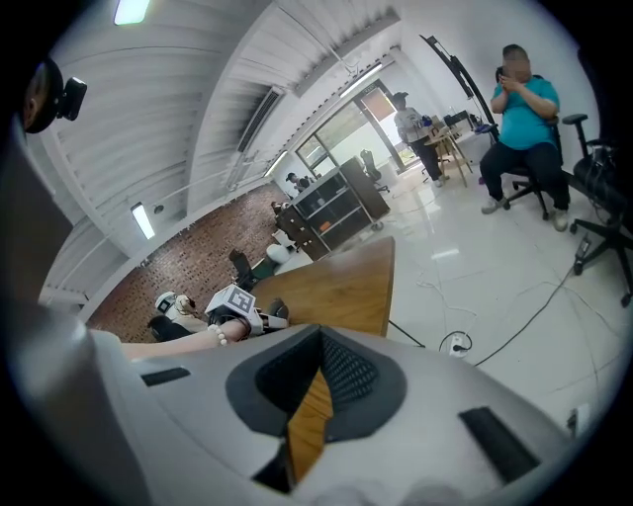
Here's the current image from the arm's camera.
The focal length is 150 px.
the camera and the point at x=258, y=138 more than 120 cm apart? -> yes
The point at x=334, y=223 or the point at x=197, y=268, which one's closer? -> the point at x=334, y=223
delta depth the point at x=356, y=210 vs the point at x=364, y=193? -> 26 cm
